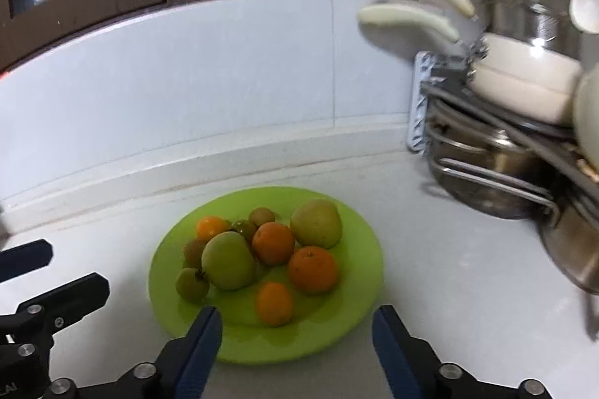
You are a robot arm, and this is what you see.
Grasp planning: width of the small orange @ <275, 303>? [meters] Approximately 0.031 m.
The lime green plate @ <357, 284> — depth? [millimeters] It's roughly 255 mm from the lens.
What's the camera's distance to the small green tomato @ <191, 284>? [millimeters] I'd estimate 246 mm.
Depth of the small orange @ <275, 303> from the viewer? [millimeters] Depth: 230 mm.
